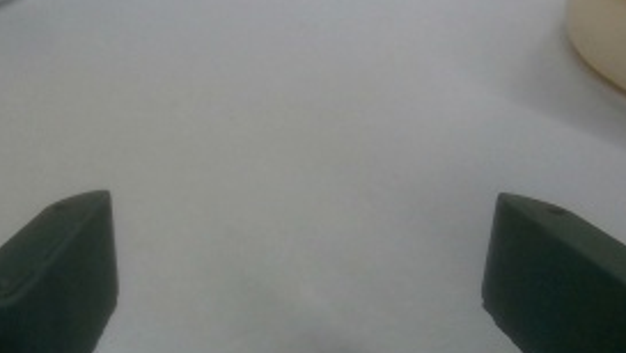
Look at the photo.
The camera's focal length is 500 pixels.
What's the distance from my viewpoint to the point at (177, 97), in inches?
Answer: 8.7 in from the camera.
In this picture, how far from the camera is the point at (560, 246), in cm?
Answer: Depth: 8.4 cm.
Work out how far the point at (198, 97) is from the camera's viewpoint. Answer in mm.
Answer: About 221 mm from the camera.
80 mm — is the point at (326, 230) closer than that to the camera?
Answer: no
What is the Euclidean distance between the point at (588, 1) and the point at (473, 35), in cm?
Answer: About 4.7 cm apart.
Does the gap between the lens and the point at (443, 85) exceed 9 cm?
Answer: yes
